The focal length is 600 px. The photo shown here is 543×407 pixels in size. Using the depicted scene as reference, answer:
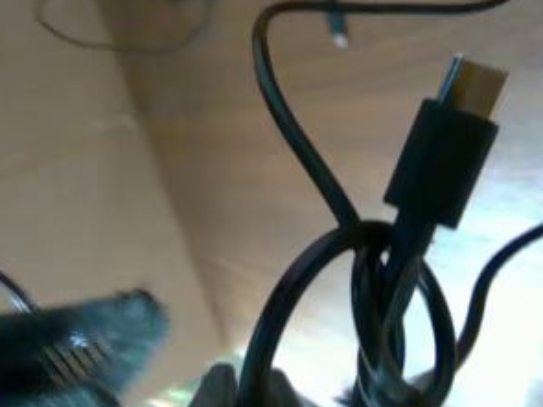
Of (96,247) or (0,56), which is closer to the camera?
(0,56)

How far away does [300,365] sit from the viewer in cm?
73.8

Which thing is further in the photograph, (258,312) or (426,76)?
(258,312)

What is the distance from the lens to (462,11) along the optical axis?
327 mm

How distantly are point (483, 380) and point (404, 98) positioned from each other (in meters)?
0.218

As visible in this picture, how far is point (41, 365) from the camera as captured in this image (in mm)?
202

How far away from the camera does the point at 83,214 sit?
842 mm

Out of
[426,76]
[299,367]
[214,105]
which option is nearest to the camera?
[426,76]

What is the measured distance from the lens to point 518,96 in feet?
1.060

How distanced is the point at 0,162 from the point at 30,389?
0.651 m

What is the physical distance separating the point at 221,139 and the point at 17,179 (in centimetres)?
31.8

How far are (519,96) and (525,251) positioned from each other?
0.320 feet

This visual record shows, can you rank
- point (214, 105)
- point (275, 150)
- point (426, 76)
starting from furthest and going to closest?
point (214, 105), point (275, 150), point (426, 76)

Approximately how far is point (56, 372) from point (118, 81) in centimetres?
69.8

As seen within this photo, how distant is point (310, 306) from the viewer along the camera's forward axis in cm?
64.9

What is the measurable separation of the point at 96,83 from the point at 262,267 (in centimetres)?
35.9

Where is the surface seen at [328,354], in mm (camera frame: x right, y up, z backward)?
(61, -163, -657)

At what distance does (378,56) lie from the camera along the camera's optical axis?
40.0 cm

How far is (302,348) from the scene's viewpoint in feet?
2.334

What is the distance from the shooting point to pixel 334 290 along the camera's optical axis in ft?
1.922

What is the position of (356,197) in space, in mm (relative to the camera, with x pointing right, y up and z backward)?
(68, 5, -491)

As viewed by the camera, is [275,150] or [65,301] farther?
[65,301]

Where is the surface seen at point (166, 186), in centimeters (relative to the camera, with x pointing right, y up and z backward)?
(-15.8, 2.5, -89.2)
